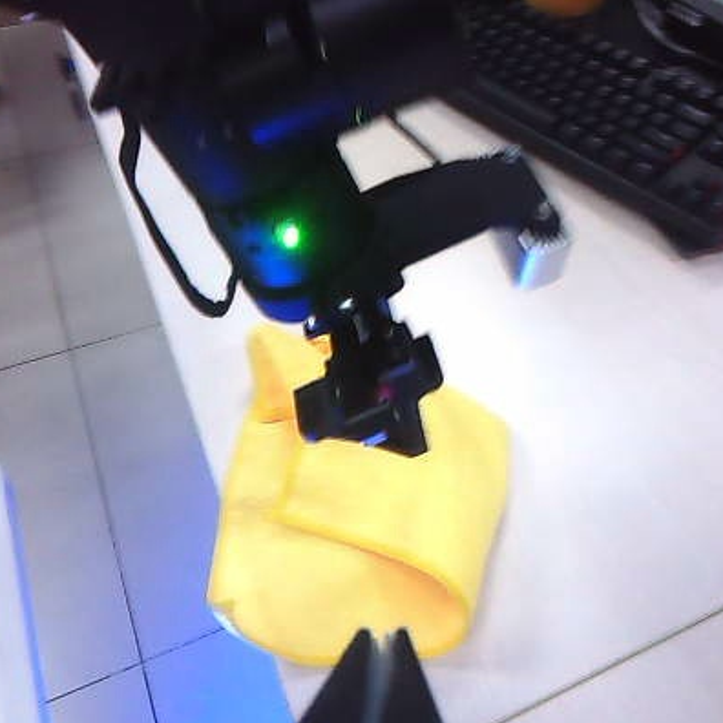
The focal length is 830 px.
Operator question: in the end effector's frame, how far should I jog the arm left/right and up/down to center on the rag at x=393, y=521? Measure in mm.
Left by 30mm and down by 233mm.
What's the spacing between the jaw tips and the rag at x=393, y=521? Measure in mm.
342mm.
